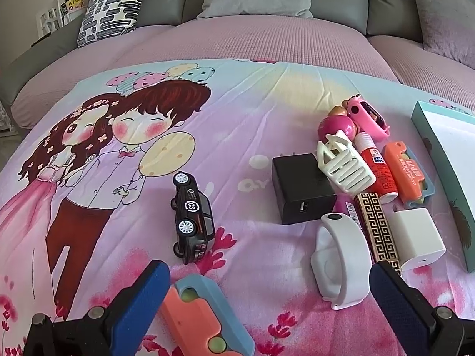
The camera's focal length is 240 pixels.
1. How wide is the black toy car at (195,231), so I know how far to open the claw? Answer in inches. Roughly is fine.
1 in
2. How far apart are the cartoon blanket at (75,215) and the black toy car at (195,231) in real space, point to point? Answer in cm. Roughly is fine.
15 cm
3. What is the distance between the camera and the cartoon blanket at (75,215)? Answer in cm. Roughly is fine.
18 cm
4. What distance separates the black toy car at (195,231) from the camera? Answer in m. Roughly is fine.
0.15 m
